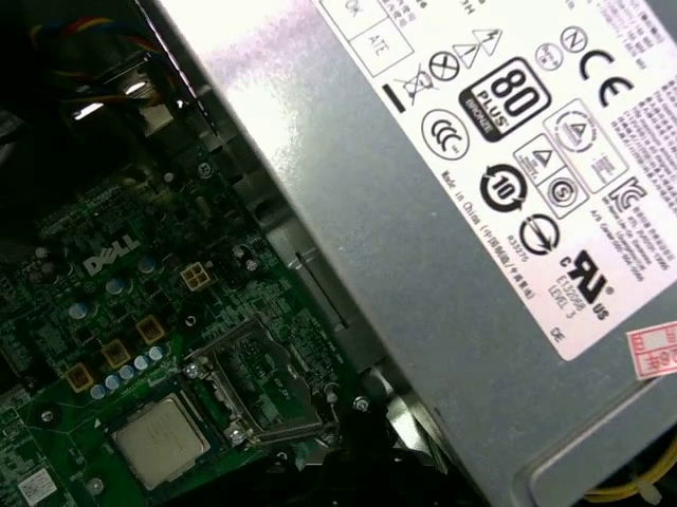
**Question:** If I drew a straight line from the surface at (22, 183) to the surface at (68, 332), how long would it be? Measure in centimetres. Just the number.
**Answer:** 8.2

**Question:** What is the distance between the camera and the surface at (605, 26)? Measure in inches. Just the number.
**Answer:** 2.4

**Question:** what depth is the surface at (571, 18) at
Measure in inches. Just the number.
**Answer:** 2.4

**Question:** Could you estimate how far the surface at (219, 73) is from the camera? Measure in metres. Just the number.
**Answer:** 0.058

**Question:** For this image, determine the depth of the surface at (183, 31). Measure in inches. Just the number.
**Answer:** 2.3

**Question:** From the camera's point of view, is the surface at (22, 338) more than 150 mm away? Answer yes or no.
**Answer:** Yes.

